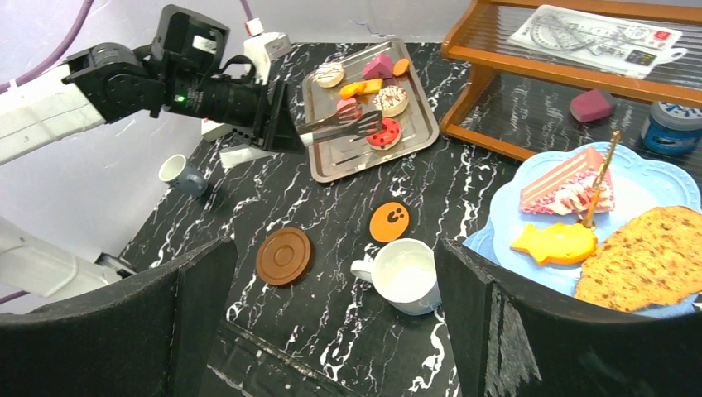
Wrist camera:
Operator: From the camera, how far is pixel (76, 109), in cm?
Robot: approx. 37.0 centimeters
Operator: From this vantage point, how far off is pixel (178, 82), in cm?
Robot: approx. 41.8 centimeters
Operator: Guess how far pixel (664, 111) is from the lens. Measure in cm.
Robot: approx. 44.7 centimeters
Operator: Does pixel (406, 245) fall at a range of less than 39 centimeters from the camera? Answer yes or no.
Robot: no
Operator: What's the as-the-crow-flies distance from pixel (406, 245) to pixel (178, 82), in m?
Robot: approx. 0.349 meters
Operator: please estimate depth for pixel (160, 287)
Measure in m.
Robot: approx. 0.091 meters
